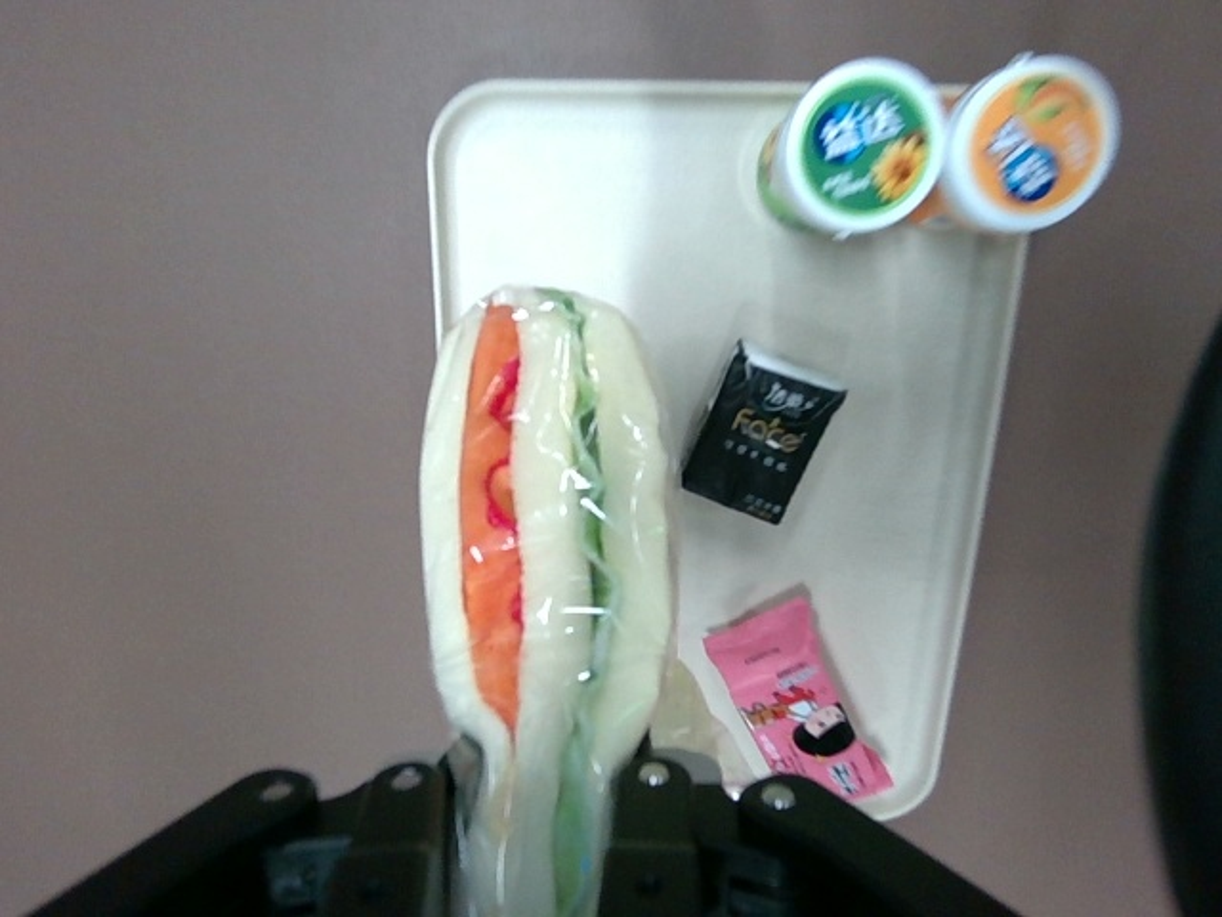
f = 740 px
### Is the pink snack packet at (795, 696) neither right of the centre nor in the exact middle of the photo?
no

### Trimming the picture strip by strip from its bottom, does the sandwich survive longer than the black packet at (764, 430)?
no

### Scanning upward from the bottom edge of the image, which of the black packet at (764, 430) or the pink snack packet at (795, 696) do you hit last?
the black packet

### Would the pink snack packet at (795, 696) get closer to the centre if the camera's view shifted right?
yes

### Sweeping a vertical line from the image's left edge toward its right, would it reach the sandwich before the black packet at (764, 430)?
yes

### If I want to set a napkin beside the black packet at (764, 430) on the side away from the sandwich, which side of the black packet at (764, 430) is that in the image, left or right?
right

